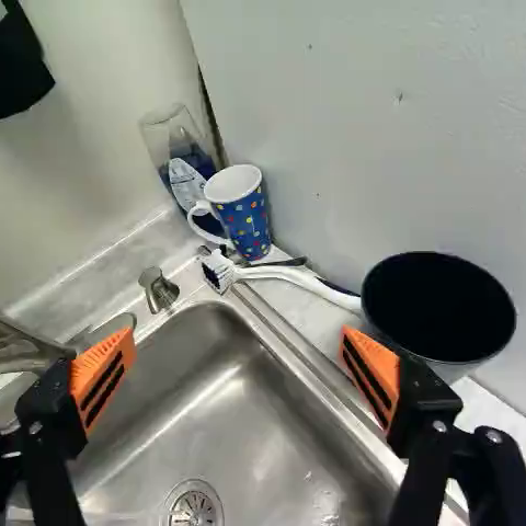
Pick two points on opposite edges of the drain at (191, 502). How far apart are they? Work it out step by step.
Actual span: about 10.3 cm
Endpoints: (164, 502), (220, 502)
Span in the image = 220 - 164 = 56 px
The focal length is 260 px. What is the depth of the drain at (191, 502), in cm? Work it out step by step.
Distance from the camera = focal length * actual span / span in the image = 260 * 10.3 / 56 = 47.8 cm
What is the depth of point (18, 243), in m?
0.39
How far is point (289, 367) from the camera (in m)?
0.34
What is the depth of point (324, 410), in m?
0.31
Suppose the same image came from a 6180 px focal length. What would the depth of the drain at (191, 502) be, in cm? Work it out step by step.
Distance from the camera = focal length * actual span / span in the image = 6180 * 10.3 / 56 = 1136.7 cm
